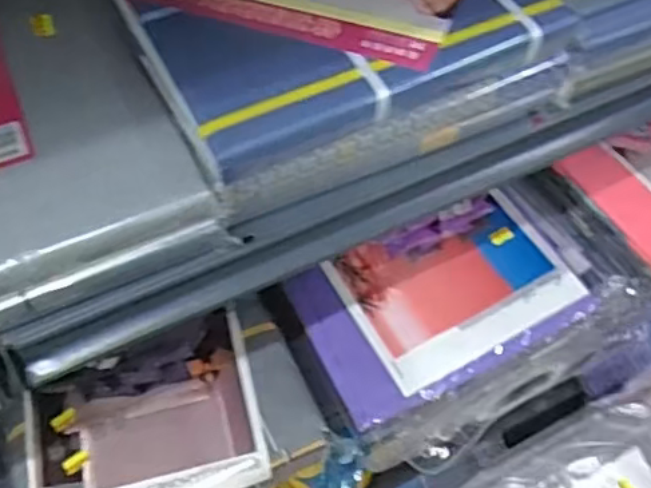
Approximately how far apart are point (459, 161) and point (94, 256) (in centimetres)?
24.7

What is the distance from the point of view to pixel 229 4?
1.521 ft

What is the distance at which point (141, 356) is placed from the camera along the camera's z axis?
2.410 ft

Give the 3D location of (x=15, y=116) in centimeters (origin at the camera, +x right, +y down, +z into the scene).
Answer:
(-18.6, -7.6, 44.6)

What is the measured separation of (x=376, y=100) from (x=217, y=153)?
0.305 ft

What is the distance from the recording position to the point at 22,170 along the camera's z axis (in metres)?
0.427

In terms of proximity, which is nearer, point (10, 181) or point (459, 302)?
point (10, 181)

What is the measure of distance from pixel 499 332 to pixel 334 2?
39.2 cm

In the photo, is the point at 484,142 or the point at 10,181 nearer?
the point at 10,181

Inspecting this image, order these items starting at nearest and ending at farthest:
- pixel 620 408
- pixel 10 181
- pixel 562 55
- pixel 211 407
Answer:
1. pixel 10 181
2. pixel 562 55
3. pixel 211 407
4. pixel 620 408

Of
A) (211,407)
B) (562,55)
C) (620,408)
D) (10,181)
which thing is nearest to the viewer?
(10,181)

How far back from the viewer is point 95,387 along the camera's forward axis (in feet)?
2.368

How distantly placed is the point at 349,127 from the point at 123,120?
0.137 meters

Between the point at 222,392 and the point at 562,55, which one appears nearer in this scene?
the point at 562,55

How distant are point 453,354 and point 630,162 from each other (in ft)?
1.031

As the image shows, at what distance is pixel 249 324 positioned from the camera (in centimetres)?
76.5

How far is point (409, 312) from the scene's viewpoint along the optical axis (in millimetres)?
755

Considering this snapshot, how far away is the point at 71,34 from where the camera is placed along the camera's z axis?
1.610ft

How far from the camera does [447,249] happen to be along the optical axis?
0.792 meters

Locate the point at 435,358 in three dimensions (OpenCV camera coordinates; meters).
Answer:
(0.103, 0.108, 0.729)

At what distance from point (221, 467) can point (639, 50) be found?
484 millimetres

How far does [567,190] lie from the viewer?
87.3 cm

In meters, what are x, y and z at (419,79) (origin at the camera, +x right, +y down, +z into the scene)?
(0.053, -0.094, 0.428)
